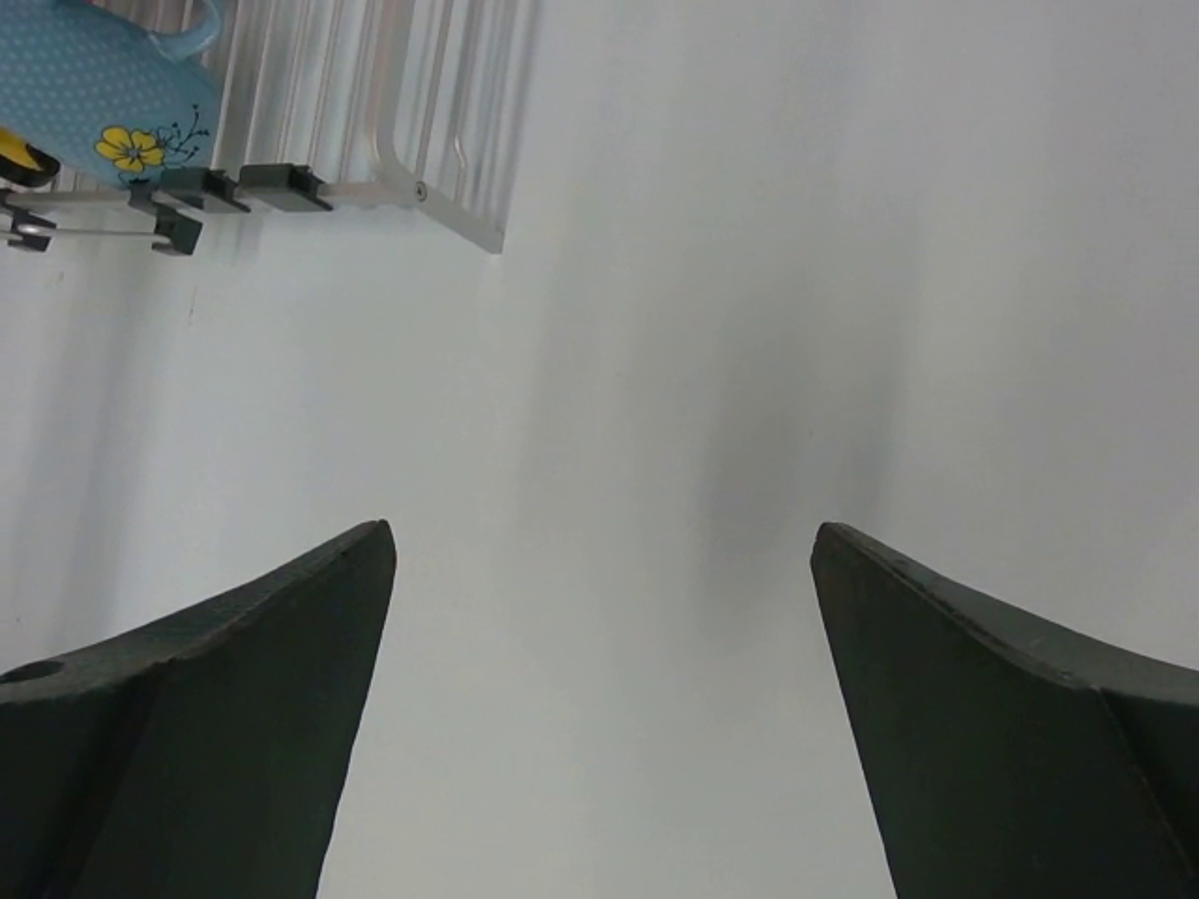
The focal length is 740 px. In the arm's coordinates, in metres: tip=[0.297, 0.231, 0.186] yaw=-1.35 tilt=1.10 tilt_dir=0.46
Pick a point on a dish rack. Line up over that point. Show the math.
Dish rack: at (347, 73)
Where the gripper would land: (774, 552)
Error right in the picture ≈ -0.226 m
Error up in the picture ≈ 0.272 m
Picture right, in the arm's axes = (cos(yaw), sin(yaw)) = (cos(-1.35), sin(-1.35)) = (0.219, -0.976)
Picture up, in the arm's axes = (-sin(yaw), cos(yaw)) = (0.976, 0.219)
Move = error right * picture right + error up * picture up = -0.226 * (0.219, -0.976) + 0.272 * (0.976, 0.219) = (0.216, 0.280) m
Target = tip + move = (0.297, 0.231) + (0.216, 0.280) = (0.513, 0.511) m
Distance to move = sqrt(0.216^2 + 0.280^2) = 0.354 m
Lined up before moving (within 0.02 m)? 0.354 >= 0.02, so no
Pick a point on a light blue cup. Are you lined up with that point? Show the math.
Light blue cup: at (109, 94)
Where the gripper would land: (774, 552)
Error right in the picture ≈ -0.292 m
Error up in the picture ≈ 0.223 m
Picture right, in the arm's axes = (cos(yaw), sin(yaw)) = (cos(-1.35), sin(-1.35)) = (0.219, -0.976)
Picture up, in the arm's axes = (-sin(yaw), cos(yaw)) = (0.976, 0.219)
Move = error right * picture right + error up * picture up = -0.292 * (0.219, -0.976) + 0.223 * (0.976, 0.219) = (0.154, 0.334) m
Target = tip + move = (0.297, 0.231) + (0.154, 0.334) = (0.451, 0.565) m
Distance to move = sqrt(0.154^2 + 0.334^2) = 0.368 m
Lined up (within 0.02 m)? 0.368 >= 0.02, so no
